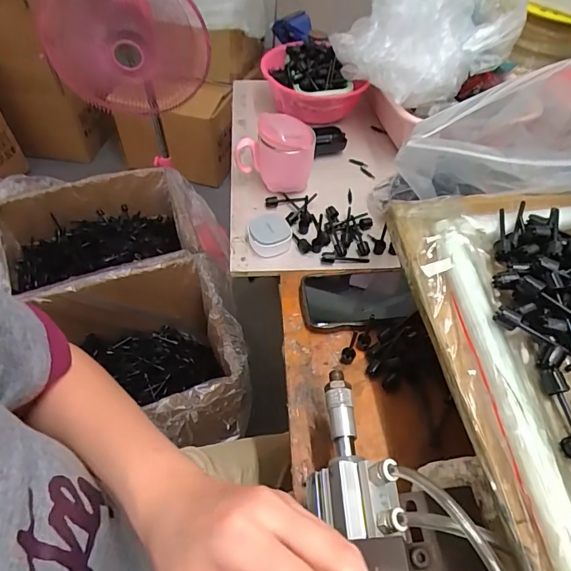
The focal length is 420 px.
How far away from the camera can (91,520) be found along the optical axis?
249 millimetres

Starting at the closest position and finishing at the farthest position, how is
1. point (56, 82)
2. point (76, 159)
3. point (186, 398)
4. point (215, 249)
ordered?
point (186, 398) < point (215, 249) < point (56, 82) < point (76, 159)

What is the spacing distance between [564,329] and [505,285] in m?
0.053

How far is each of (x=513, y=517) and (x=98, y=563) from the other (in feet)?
0.807

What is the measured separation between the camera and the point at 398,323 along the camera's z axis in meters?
0.488

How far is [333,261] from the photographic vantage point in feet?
1.826

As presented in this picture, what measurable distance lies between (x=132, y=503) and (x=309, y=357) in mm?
255

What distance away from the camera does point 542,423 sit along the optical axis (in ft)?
0.910

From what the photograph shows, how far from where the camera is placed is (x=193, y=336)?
3.462 ft

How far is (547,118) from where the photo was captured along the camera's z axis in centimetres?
64.5

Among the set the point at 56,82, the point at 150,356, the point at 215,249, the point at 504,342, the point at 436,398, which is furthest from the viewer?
the point at 56,82

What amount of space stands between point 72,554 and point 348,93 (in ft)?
2.195

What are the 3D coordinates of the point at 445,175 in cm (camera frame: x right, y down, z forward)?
(16.9, -11.7, 44.9)

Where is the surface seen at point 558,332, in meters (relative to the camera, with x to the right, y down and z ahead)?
(0.198, 0.034, 0.307)

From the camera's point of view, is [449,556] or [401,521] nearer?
[401,521]

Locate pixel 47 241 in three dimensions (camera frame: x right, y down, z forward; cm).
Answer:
(-62.7, -11.5, 111.8)

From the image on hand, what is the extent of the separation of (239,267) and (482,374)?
0.341 meters

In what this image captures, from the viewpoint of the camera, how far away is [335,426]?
0.356 m

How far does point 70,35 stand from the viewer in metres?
0.936

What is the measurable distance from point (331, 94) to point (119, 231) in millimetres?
643

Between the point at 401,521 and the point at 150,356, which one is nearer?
the point at 401,521

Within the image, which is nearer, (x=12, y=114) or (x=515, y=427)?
(x=515, y=427)

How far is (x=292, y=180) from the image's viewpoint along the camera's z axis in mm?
615
